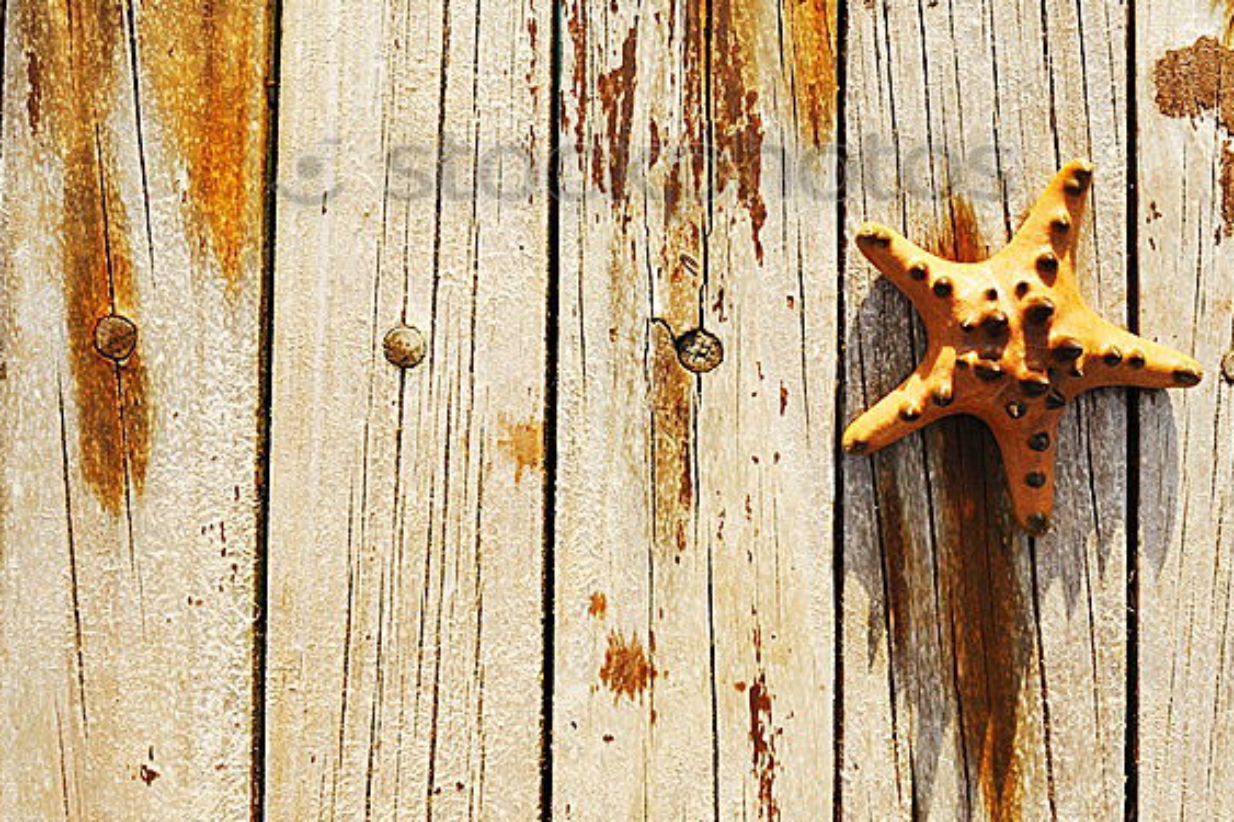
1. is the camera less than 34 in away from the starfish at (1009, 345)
Yes
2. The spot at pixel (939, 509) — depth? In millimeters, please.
536 mm
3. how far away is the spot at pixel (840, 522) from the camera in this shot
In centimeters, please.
53.6 cm
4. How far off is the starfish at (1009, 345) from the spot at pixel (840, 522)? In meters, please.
0.089 m
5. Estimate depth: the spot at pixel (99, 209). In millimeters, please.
540 mm
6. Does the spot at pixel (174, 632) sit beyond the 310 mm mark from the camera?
Yes
